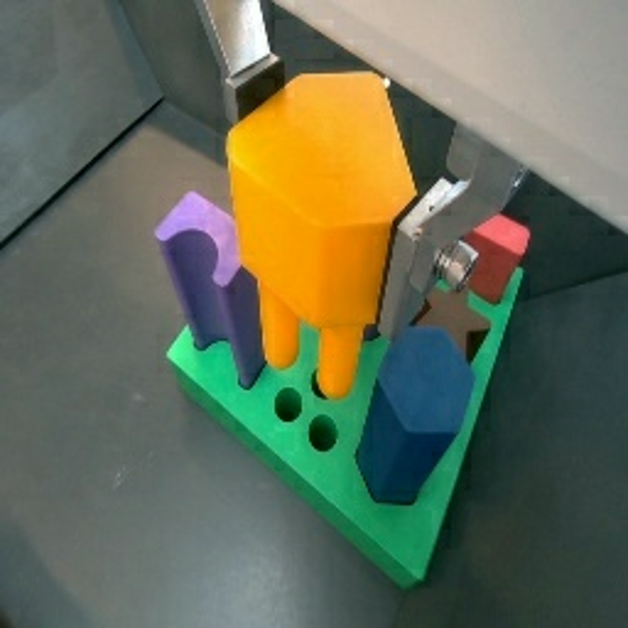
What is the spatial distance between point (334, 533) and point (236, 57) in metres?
0.266

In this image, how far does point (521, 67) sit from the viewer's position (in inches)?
2.41

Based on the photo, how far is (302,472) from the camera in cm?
27.6

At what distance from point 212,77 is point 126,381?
28.8cm

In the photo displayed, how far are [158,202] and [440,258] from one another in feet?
1.386

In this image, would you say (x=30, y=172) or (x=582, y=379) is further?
(x=30, y=172)

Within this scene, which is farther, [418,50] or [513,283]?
[513,283]

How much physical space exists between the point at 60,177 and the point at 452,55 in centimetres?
52.6

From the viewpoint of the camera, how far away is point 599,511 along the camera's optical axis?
0.743 ft

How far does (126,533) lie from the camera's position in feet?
1.001

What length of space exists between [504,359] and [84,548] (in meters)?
0.376

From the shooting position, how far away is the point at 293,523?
12.11 inches

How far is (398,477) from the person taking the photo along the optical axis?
226mm

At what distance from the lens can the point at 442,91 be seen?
0.235 feet

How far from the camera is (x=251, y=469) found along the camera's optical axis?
326 mm

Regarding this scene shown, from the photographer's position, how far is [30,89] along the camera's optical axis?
45.4 centimetres

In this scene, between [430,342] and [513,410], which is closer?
[430,342]

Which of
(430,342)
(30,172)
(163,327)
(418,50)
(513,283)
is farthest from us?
(30,172)

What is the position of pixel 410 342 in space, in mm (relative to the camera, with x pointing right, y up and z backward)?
(55, -11, -203)

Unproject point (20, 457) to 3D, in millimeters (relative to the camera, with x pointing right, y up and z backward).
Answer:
(-250, -94, -332)

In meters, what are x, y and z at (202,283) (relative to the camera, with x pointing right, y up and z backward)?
(-0.075, 0.016, -0.273)

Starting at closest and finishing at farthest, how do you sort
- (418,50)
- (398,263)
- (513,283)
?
(418,50) → (398,263) → (513,283)

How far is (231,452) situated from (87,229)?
276mm
